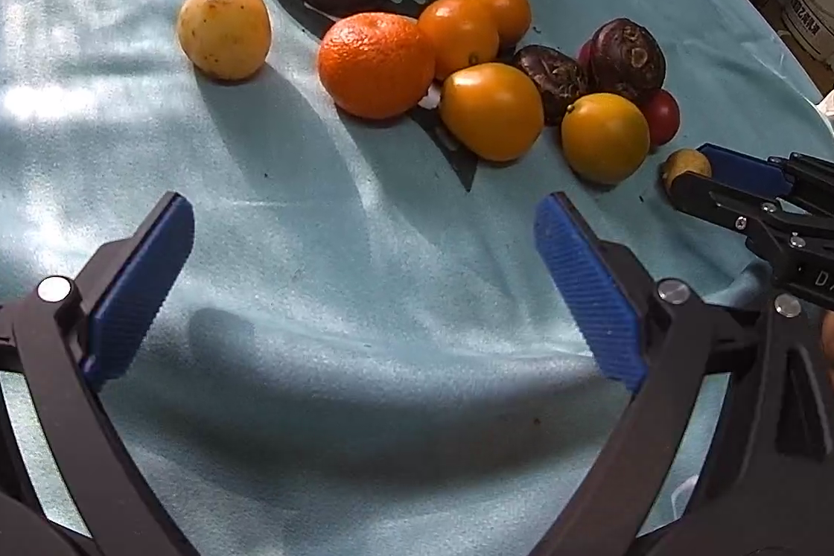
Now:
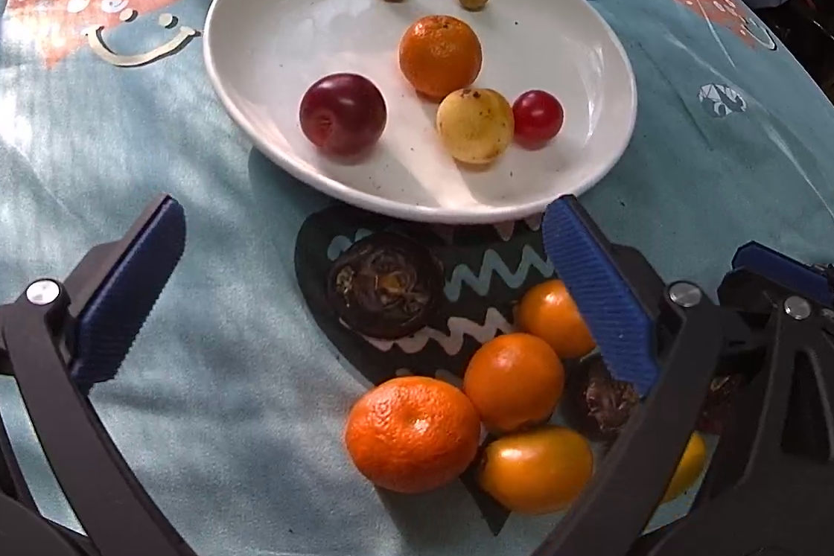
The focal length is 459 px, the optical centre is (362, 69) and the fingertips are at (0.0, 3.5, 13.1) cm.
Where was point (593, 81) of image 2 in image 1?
out of view
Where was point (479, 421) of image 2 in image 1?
[433, 57]
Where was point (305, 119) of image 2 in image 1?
out of view
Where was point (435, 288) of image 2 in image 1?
out of view
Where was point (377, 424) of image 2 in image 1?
[346, 32]
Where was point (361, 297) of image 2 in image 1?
out of view
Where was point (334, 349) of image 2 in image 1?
[300, 25]
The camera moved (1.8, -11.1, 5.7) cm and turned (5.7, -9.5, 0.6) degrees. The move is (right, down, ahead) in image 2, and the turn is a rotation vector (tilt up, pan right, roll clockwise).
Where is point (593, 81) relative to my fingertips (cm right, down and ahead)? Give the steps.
Same point in image 1: out of view, so can't triangulate
Depth by eye ≈ 26.4 cm
Right of the camera ≈ 14.6 cm
Down from the camera ≈ 0.8 cm
Offset = (right, down, depth) - fingertips = (14.6, 0.8, 26.4) - (0.0, 3.5, 13.1) = (14.6, -2.7, 13.3) cm
Between the fingers? no
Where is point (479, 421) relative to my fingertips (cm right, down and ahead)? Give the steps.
Same point in image 1: (433, 57)
Lens distortion: too large to triangulate
Depth by eye ≈ 11.9 cm
Right of the camera ≈ 4.0 cm
Down from the camera ≈ 12.1 cm
Offset = (right, down, depth) - fingertips = (4.0, 12.1, 11.9) - (0.0, 3.5, 13.1) = (4.0, 8.6, -1.2) cm
Between the fingers? no
